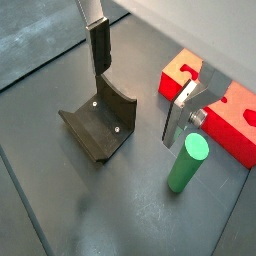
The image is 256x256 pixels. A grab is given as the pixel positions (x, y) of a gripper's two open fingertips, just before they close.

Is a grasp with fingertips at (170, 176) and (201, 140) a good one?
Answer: Yes

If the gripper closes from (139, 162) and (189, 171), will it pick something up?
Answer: No

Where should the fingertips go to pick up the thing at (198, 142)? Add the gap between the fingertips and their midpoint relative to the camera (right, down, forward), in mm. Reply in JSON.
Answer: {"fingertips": [[173, 145], [205, 175]], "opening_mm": 54, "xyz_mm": [97, 36, 237]}

